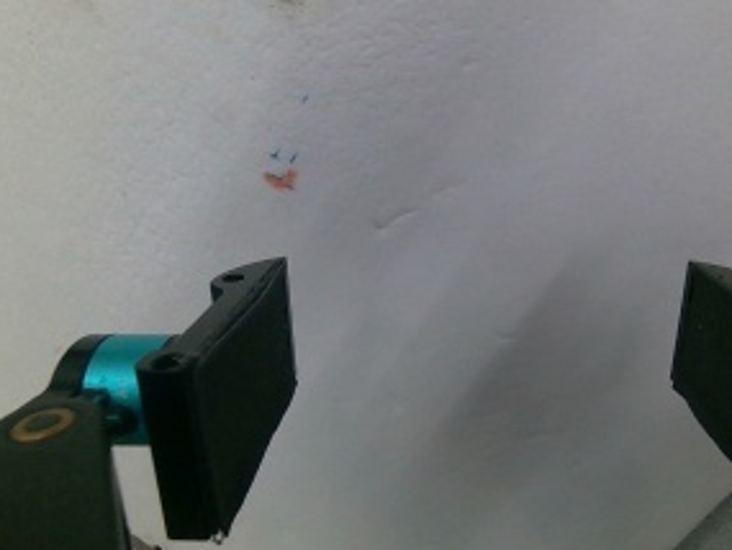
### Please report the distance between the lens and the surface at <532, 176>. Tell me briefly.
About 133mm.

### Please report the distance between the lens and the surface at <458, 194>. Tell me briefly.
About 139mm.

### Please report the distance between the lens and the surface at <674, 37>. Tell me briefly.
About 117mm.

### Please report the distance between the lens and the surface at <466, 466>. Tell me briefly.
About 156mm.

